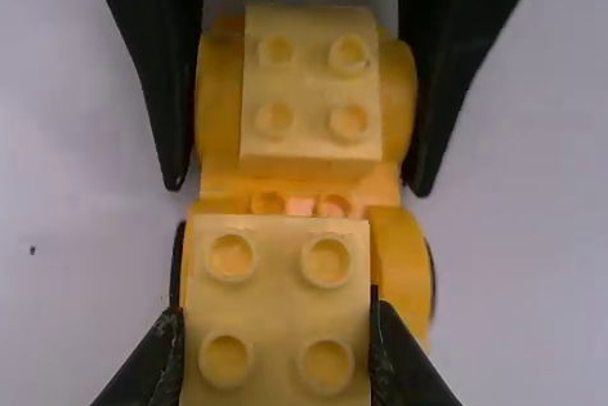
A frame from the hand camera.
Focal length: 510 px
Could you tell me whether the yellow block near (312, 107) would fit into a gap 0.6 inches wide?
no
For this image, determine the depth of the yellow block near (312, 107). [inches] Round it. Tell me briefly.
Roughly 4 inches from the viewpoint.
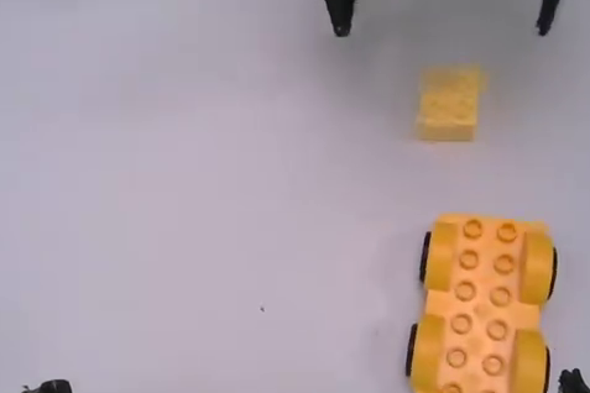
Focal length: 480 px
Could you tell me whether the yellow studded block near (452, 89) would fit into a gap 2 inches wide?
yes
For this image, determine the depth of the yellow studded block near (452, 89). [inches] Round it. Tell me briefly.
Roughly 11 inches from the viewpoint.
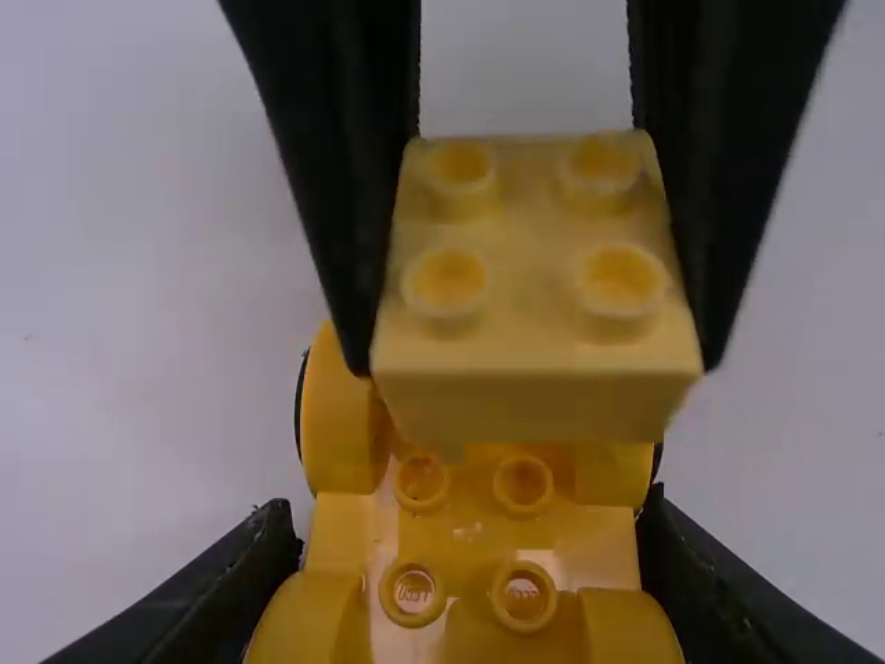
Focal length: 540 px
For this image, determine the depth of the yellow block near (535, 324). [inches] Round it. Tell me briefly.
Roughly 2 inches from the viewpoint.
